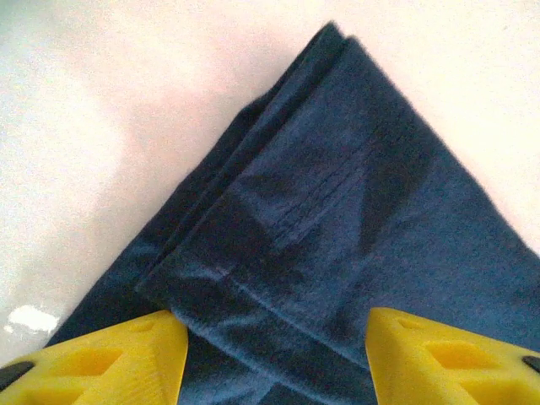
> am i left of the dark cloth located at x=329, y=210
Yep.
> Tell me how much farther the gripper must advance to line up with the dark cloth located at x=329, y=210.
25 mm.
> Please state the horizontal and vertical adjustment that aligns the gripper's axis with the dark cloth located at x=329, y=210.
17 mm to the right, then 24 mm up.
